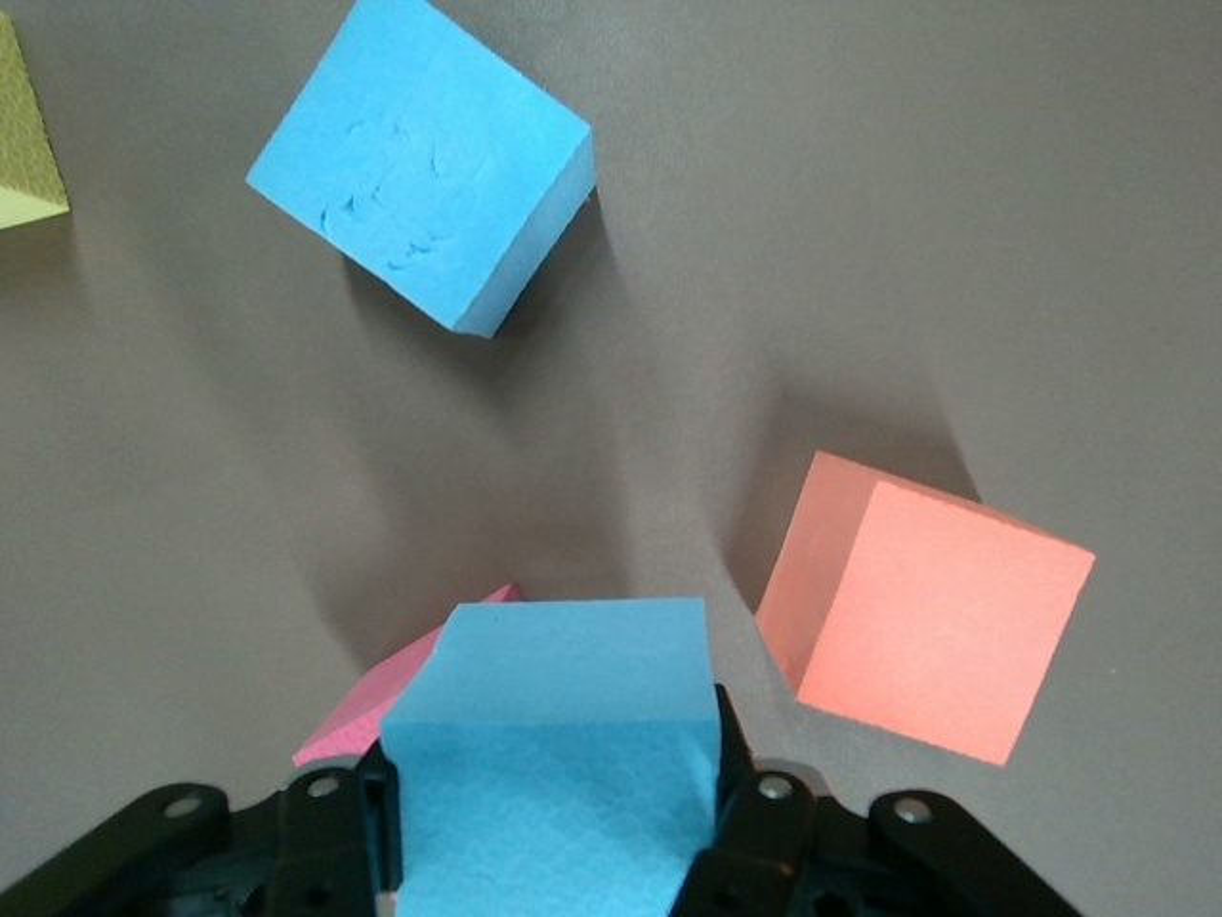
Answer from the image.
(1) Could a parallel gripper set to 20 cm close around the orange block located at (927,602)?
Options: No | Yes
Solution: Yes
(2) What is the true 3D distance from the orange block located at (927,602) to the light blue block located at (550,736)?
Options: 5.9 cm | 11.3 cm
Solution: 11.3 cm
(3) Which of the two, the orange block located at (927,602) or the light blue block located at (550,736), is further from the camera?
Options: the light blue block | the orange block
Solution: the orange block
